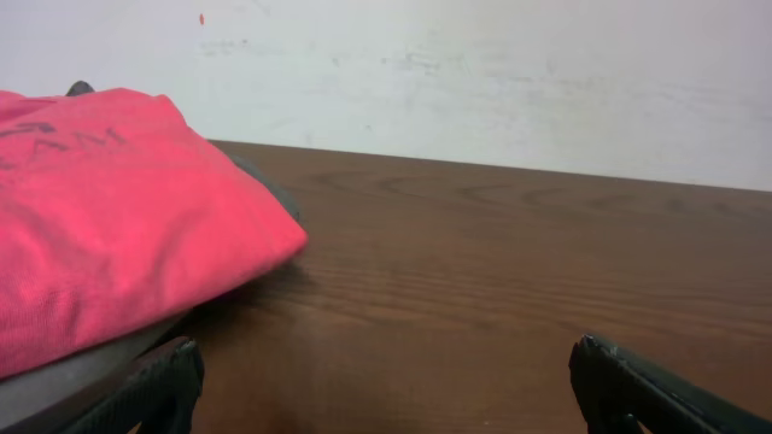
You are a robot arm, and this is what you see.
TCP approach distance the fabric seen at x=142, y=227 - 11 cm
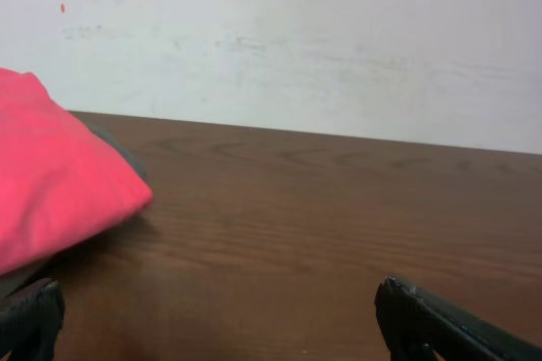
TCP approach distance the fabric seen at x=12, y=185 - 11 cm
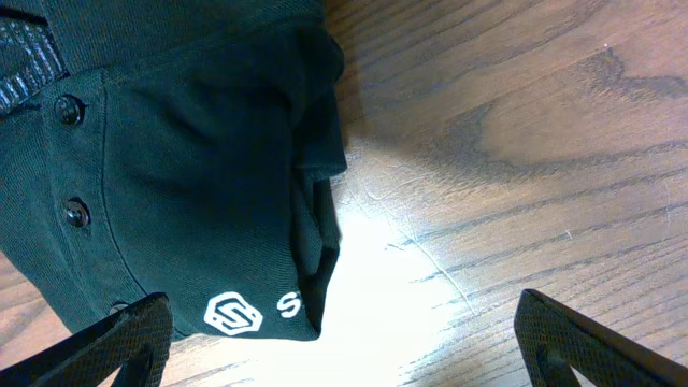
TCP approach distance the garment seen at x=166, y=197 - 4 cm
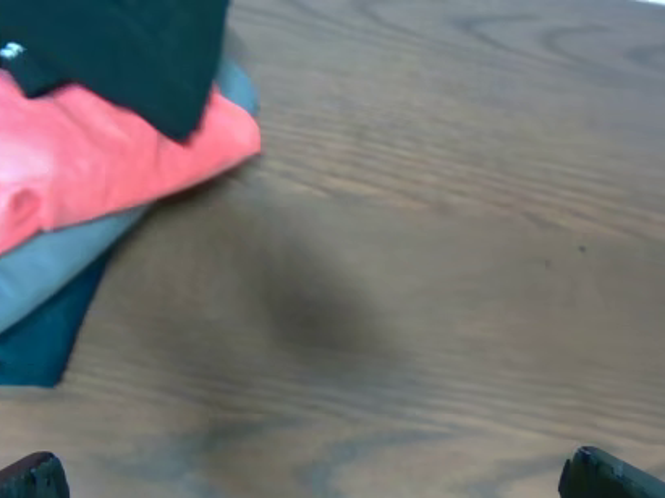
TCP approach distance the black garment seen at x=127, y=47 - 25 cm
